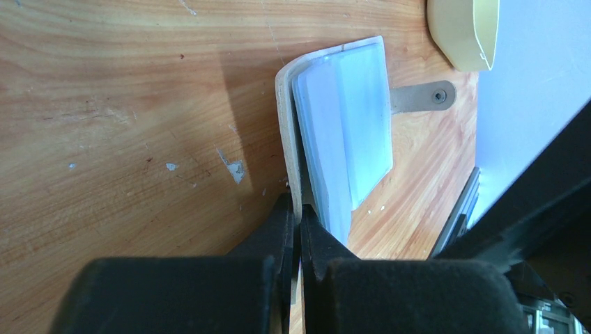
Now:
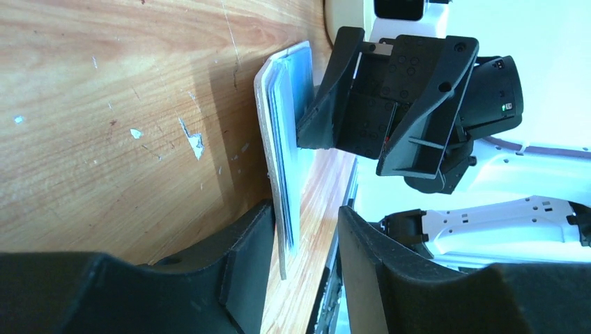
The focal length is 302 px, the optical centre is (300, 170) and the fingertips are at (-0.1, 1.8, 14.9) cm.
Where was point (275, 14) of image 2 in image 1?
[346, 32]
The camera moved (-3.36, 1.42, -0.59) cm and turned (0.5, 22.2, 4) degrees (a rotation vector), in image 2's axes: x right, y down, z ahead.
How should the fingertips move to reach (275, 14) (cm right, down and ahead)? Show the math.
In image 1: (346, 32)
Lens distortion: small
Without the rotation = (346, 32) rotated by (-0.5, -22.2, -4) degrees = (217, 33)
Parallax in x = 217 − 275 = -58 px
Pixels from centre = 217 − 300 = -83 px
Depth = (focal length × move right − pixels from centre × move ahead) ÷ parallax = (302 × (-3.36) − (-83) × (-0.59)) ÷ (-58) = (-1014.72 − 48.97) ÷ (-58) = -1063.69 ÷ (-58) = 18.3 cm
Right of the camera = (x − centre x) × depth ÷ focal length = (275 − 300) × 18.3 ÷ 302 = -1.5 cm
Down from the camera = (y − centre y) × depth ÷ focal length = (14 − 170) × 18.3 ÷ 302 = -9.5 cm
Offset = (right, down, depth) − fingertips = (-1.5, -9.5, 18.3) − (-0.1, 1.8, 14.9) = (-1.4, -11.3, 3.4) cm
Between the fingers? no
